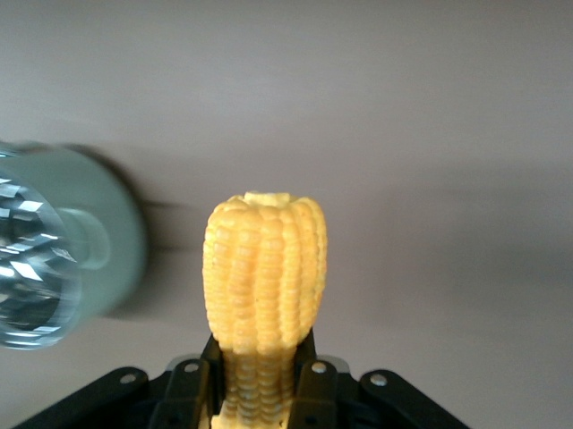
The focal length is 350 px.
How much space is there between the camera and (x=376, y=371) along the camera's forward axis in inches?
4.45

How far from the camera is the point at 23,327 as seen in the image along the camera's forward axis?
419mm

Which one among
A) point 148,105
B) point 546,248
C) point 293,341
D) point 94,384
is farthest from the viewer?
point 148,105

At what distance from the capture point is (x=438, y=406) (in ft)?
0.321

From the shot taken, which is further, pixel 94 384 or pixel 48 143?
pixel 48 143

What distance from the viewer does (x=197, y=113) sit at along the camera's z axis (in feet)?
1.431

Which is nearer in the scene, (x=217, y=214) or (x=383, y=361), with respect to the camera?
(x=217, y=214)

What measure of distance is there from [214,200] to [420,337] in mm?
319

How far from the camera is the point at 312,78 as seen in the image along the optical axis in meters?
0.392

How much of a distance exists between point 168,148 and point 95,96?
128 millimetres

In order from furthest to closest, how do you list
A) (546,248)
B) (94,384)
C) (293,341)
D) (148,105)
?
1. (148,105)
2. (546,248)
3. (293,341)
4. (94,384)

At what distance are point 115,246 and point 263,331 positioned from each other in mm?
393

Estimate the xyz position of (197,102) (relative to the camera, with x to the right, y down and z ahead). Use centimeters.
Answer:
(-11.4, -14.3, 43.3)

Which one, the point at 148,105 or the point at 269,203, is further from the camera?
the point at 148,105

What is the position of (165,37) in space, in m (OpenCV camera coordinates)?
(-0.152, -0.219, 0.423)

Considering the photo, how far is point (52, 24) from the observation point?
45.8 centimetres

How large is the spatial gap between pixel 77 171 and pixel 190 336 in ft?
0.932

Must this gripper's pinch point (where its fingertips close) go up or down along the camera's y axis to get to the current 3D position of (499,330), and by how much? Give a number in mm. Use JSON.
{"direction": "down", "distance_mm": 77}

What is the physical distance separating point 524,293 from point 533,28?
279 millimetres

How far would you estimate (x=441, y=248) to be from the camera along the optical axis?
1.323 feet

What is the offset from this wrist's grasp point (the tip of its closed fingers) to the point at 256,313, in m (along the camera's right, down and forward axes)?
(-0.001, -0.024, -0.036)

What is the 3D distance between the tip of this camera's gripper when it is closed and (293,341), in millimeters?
36

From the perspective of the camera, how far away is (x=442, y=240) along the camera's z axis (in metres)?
0.401

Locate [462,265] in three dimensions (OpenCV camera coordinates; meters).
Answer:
(0.203, 0.059, 0.402)

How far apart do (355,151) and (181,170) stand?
229mm

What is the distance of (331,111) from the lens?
15.58 inches

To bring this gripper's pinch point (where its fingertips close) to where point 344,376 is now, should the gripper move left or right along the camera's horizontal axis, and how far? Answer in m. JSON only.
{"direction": "right", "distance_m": 0.030}
